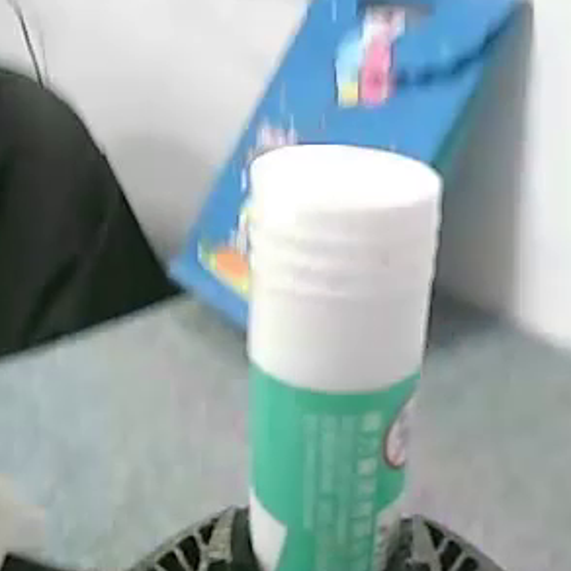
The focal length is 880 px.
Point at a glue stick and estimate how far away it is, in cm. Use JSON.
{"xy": [347, 218], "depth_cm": 9.6}
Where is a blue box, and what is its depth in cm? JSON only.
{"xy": [386, 65], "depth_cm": 59.5}
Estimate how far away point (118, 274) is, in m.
0.77
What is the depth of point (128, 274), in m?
0.78
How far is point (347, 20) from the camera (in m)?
0.63
